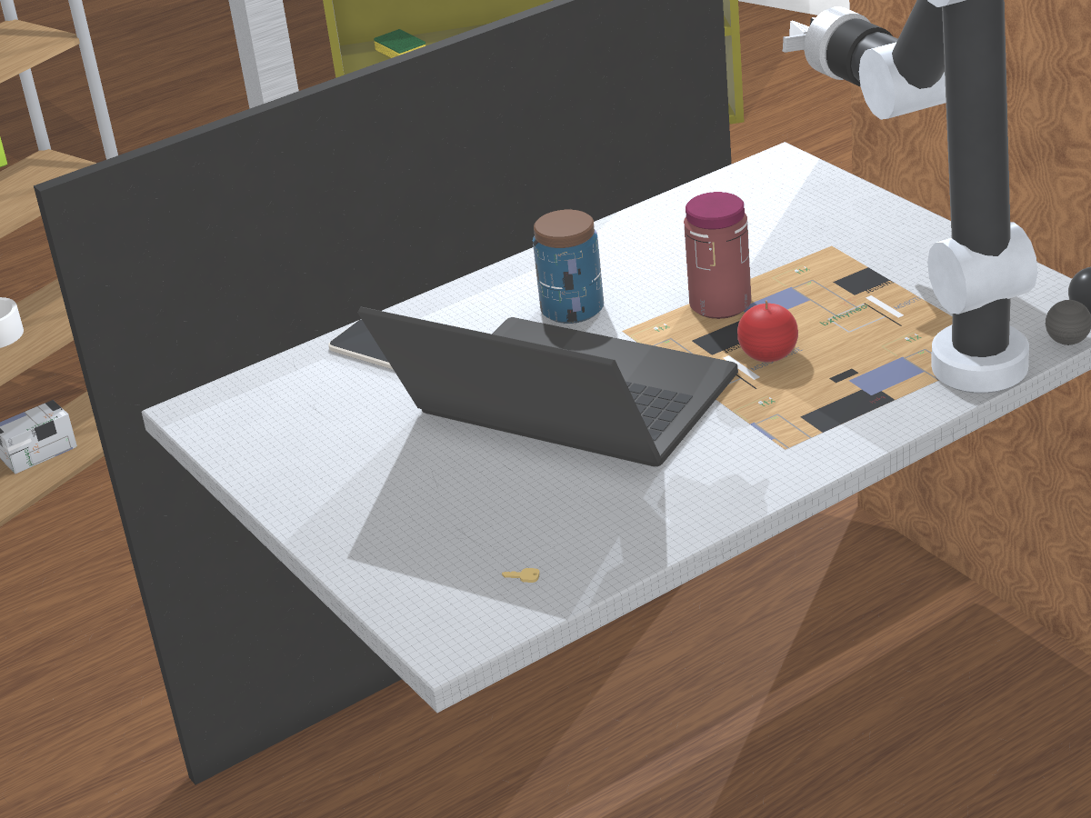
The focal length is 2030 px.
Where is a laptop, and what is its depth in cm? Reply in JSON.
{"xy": [554, 383], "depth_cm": 207.8}
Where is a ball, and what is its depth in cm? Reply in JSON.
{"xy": [1068, 322], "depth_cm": 223.6}
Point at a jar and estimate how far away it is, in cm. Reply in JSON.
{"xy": [717, 254], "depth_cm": 233.5}
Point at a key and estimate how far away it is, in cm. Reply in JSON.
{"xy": [524, 574], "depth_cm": 201.0}
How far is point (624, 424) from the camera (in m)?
2.09
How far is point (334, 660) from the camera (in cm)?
286.2
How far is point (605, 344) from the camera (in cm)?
234.1
